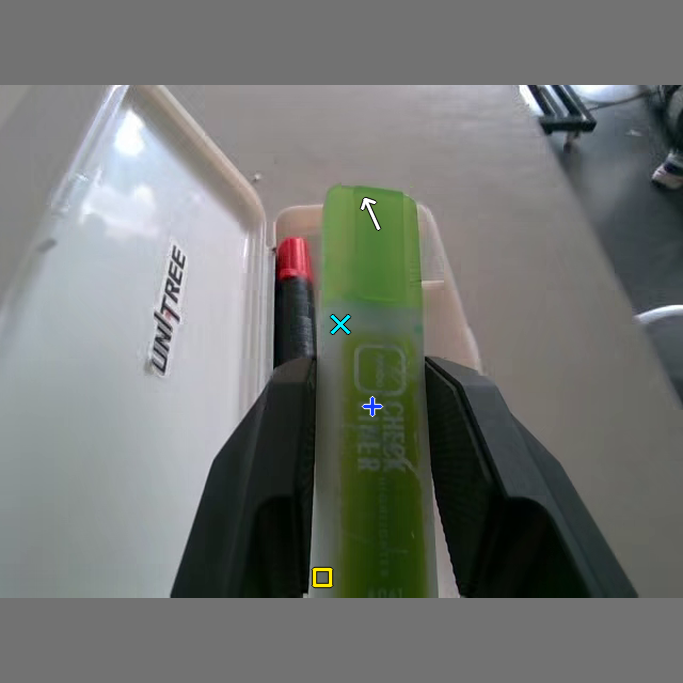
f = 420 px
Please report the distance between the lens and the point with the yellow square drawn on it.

3.1 in.

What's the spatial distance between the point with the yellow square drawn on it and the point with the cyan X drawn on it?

2.0 in.

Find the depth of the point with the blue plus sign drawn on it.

3.2 in.

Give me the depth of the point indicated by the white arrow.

4.1 in.

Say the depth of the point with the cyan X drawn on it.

3.6 in.

